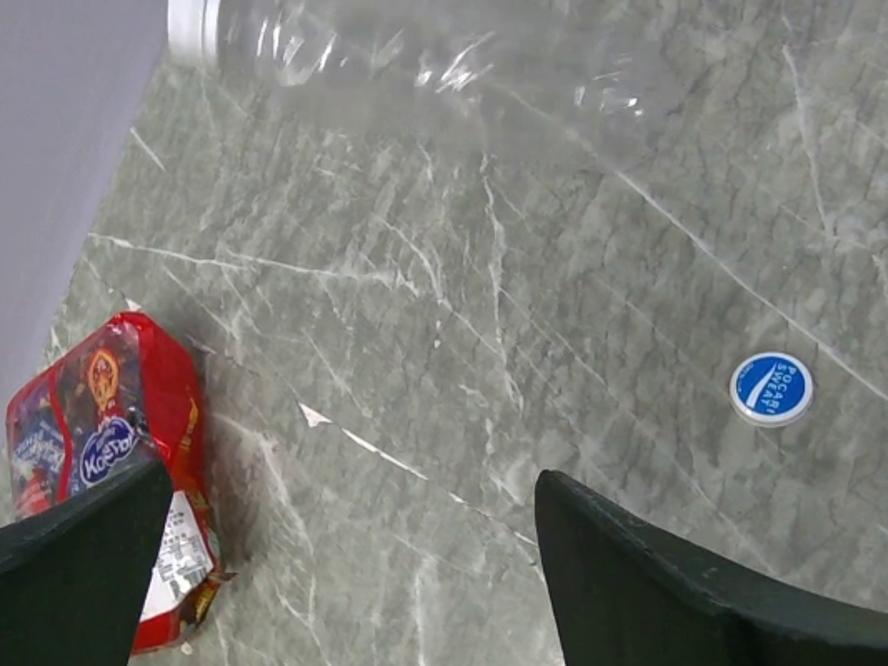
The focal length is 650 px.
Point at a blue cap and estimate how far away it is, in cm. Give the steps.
Pixel: (772, 390)
Edges: (771, 352), (771, 425)
Span in the image = 425 - 352 = 73 px
Real span ~ 3.0 cm
Depth = focal length * real span / span in the image = 650 * 3.0 / 73 = 26.7 cm
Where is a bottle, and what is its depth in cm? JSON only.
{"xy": [505, 79], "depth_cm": 36.0}
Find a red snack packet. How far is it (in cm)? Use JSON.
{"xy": [117, 403], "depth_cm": 39.2}
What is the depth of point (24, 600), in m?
0.090
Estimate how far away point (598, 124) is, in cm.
32.9
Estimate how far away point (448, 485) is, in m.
0.346
